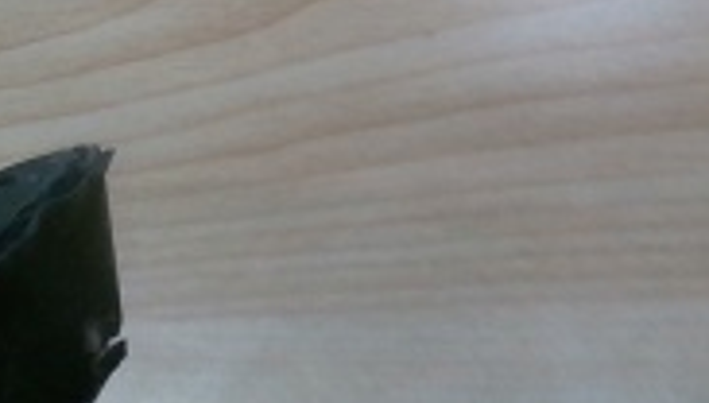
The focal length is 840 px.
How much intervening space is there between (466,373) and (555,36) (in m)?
0.069

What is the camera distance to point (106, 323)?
0.298ft

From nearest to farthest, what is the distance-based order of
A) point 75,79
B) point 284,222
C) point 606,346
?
1. point 606,346
2. point 284,222
3. point 75,79

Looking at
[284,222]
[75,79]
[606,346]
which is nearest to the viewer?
[606,346]

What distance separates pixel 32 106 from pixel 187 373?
6.9cm

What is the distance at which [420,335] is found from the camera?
0.131 metres

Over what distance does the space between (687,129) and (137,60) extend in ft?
0.352

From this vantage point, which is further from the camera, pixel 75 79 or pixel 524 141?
pixel 75 79

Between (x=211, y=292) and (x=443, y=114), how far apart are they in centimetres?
5.1

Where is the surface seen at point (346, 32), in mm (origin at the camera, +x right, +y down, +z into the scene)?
(-1, -34, 167)

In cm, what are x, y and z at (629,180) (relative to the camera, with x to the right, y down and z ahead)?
(4.7, -0.4, 13.9)

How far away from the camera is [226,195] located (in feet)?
0.494

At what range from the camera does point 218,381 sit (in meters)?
0.132

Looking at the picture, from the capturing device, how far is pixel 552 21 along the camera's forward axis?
16.0 centimetres

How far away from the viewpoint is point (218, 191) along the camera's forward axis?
0.496 ft

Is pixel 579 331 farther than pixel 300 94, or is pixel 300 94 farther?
pixel 300 94

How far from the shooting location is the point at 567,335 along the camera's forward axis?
0.127 metres

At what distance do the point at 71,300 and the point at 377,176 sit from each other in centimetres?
7.2

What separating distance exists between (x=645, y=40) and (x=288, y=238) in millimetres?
76

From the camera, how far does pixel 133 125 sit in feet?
0.535

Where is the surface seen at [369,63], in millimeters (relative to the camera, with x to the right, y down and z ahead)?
(3, -27, 161)

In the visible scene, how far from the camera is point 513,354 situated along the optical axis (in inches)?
4.98
